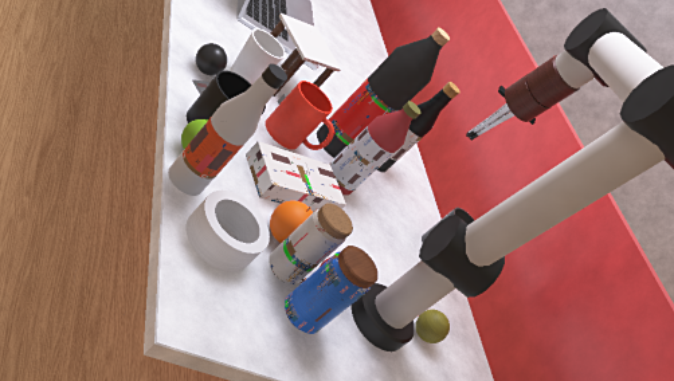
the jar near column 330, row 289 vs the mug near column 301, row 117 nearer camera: jar
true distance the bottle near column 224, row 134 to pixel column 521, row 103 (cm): 55
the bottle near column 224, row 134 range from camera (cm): 97
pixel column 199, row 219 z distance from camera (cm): 97
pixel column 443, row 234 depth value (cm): 104
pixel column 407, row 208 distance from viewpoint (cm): 148
